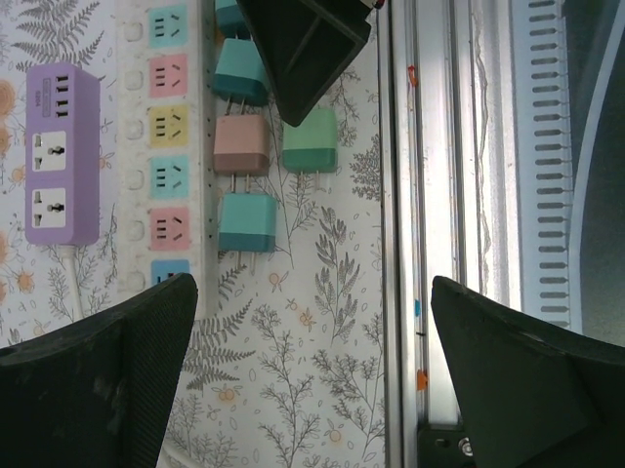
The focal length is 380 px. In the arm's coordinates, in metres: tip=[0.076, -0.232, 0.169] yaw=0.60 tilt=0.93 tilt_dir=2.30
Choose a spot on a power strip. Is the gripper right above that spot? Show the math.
Power strip: pixel (168, 202)
Spot straight below the gripper: (351, 267)
Error right in the image ~ -0.143 m
Error up in the image ~ 0.053 m
Image right, in the arm's axes = (cos(yaw), sin(yaw)) = (cos(0.60), sin(0.60)) = (0.825, 0.565)
Image up, in the arm's axes = (-sin(yaw), cos(yaw)) = (-0.565, 0.825)
Move = error right * image right + error up * image up = -0.143 * (0.825, 0.565) + 0.053 * (-0.565, 0.825) = (-0.148, -0.037) m
Goal = tip + move = (0.076, -0.232) + (-0.148, -0.037) = (-0.072, -0.269) m
Length of the move = sqrt((-0.148)**2 + (-0.037)**2) = 0.153 m
Lined up (within 0.02 m)? 0.153 >= 0.02, so no
